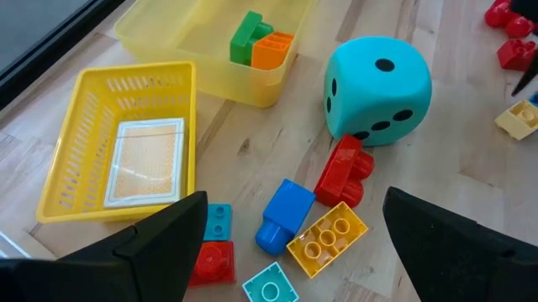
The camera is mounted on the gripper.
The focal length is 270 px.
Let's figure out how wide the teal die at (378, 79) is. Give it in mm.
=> 96 millimetres
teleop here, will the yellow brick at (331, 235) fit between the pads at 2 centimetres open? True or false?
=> false
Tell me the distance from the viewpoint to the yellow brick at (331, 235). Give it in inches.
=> 8.9 inches
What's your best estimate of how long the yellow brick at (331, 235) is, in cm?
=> 6.4 centimetres
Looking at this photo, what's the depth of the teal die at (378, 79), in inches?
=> 9.1 inches
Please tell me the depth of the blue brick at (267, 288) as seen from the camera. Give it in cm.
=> 20.7 centimetres
